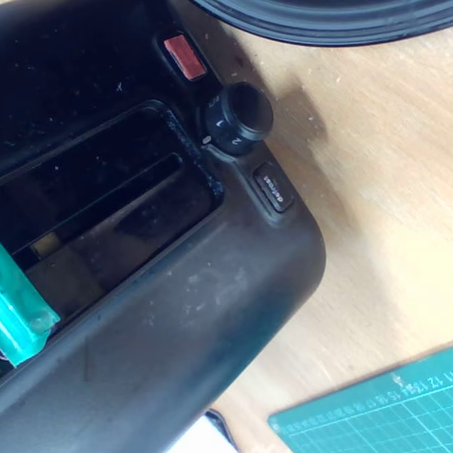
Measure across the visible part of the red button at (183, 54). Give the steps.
Actual size ≈ 2.3 cm
Edges: (172, 37), (198, 77)
Size in pixels = √((198 - 172)² + (77 - 37)²) = 48 px
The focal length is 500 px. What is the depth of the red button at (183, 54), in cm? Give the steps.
Depth = focal length × actual size / size in pixels = 500 × 2.3 / 48 = 24.0 cm
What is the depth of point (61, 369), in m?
0.18
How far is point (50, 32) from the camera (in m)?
0.22
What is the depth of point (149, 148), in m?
0.23
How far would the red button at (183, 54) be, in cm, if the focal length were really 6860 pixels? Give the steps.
Depth = focal length × actual size / size in pixels = 6860 × 2.3 / 48 = 328.7 cm
